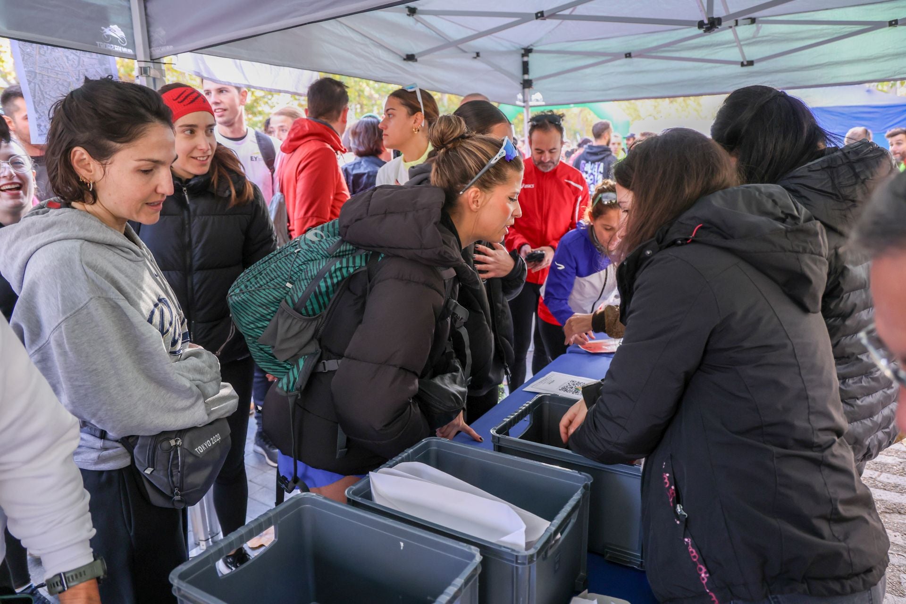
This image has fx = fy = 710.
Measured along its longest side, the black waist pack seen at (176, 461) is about 0.29 m.
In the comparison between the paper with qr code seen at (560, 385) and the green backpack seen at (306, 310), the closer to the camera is the green backpack.
